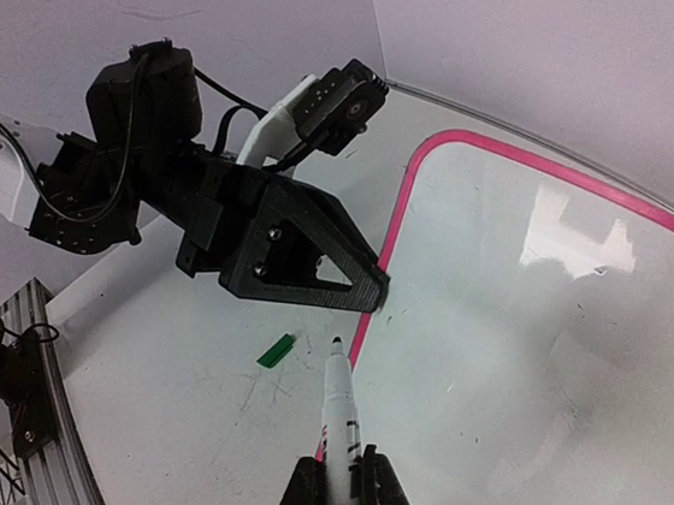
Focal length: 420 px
the surface at (x=231, y=459) depth value = 34.2 cm
camera distance difference the surface at (x=66, y=125) vs the surface at (x=595, y=475) = 35.0 cm
range to the surface at (x=52, y=229) = 24.7 cm
dist the surface at (x=580, y=83) to the surface at (x=231, y=459) = 61.7 cm
depth at the surface at (x=580, y=83) = 46.9 cm
